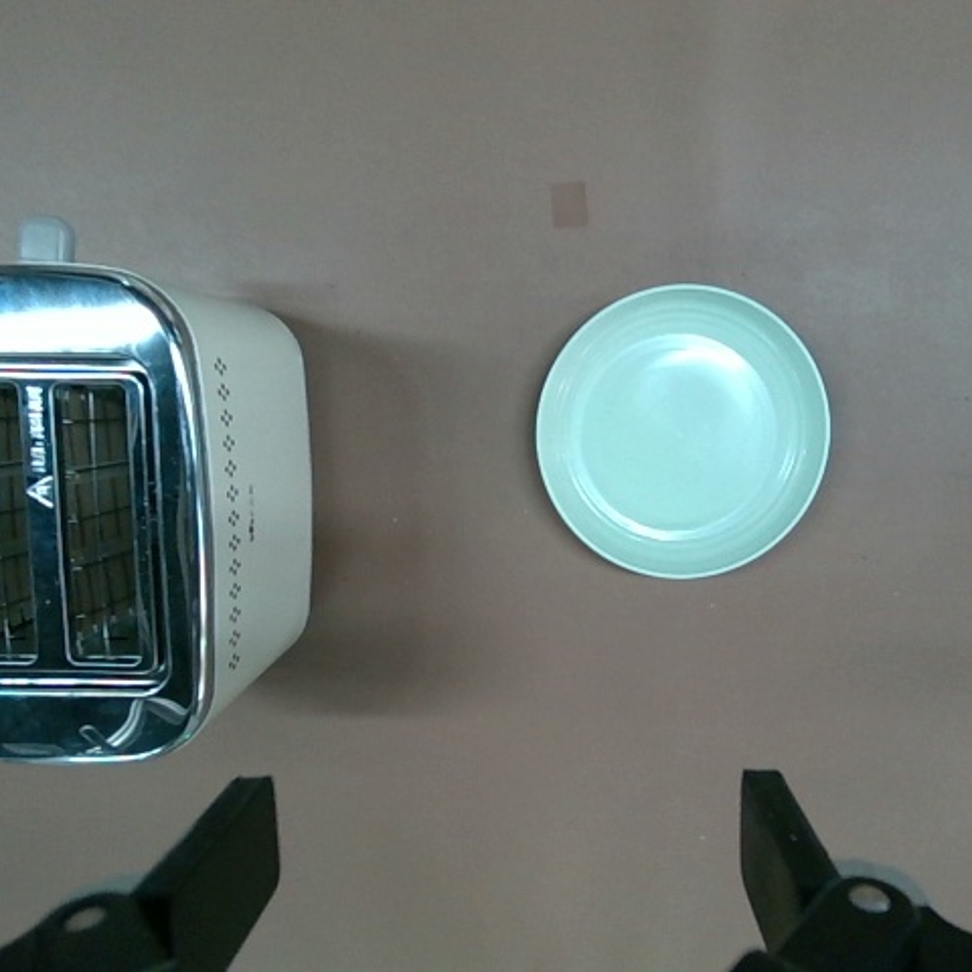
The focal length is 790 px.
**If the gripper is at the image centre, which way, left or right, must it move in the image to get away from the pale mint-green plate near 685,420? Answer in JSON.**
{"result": "left"}

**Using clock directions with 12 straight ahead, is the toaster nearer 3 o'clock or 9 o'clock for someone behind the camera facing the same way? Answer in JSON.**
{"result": "9 o'clock"}

